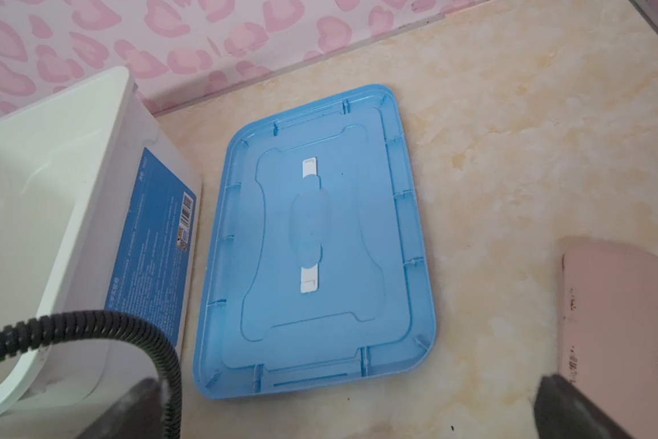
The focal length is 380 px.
Operator: If only the left half of the picture were kept, would the pink case at pixel (616, 328) be cropped out?
Robot: yes
Operator: If you guide a person sharing the camera's view toward the bin at pixel (6, 231) by clock directions, with 12 straight ahead, is it closer to 3 o'clock or 9 o'clock?
Robot: 9 o'clock
